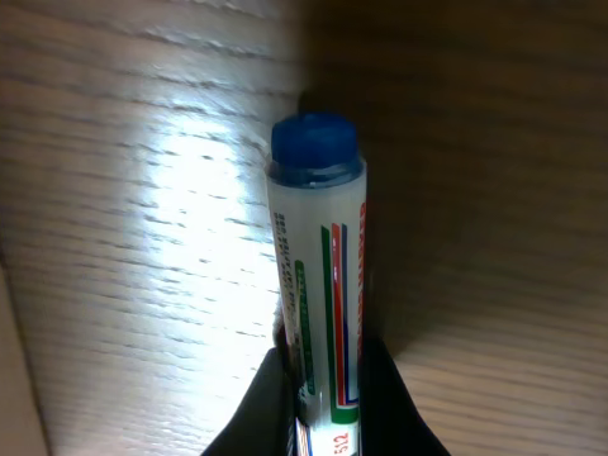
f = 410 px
The spot at [322, 55] is less than 1.9 in from camera, true? Yes or no? Answer: no
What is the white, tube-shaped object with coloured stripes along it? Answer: A marker
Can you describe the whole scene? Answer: A white marker with a blue end and green, red and blue stripes is between two black gripper fingers at the bottom of the view. Behind it is a brown wood-grain surface with a bright glare on the left and darker shadow on the right. A plain tan edge shows at the far left.
Distance from camera to the blue-capped marker located at [321, 241]: does it exceed 1 in? Yes or no? Answer: yes
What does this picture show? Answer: A white marker with a blue end is held between two dark gripper fingers above a brown wood-grain surface.
